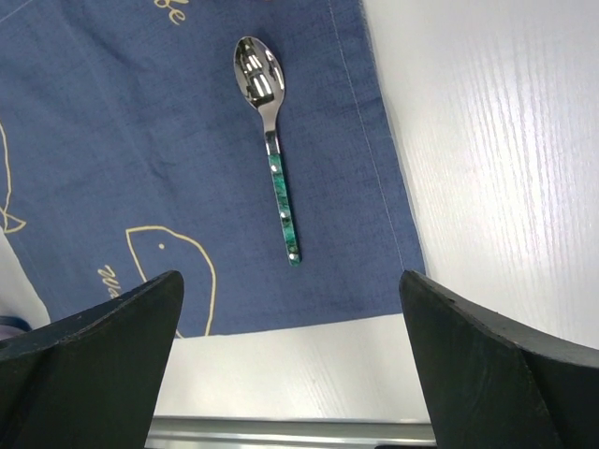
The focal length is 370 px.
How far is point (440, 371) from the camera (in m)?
0.11
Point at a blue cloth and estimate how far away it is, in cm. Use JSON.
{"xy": [136, 178], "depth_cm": 39.9}
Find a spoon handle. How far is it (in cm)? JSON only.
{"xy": [275, 163], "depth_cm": 33.7}
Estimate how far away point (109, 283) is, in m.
0.48
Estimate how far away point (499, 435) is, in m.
0.08
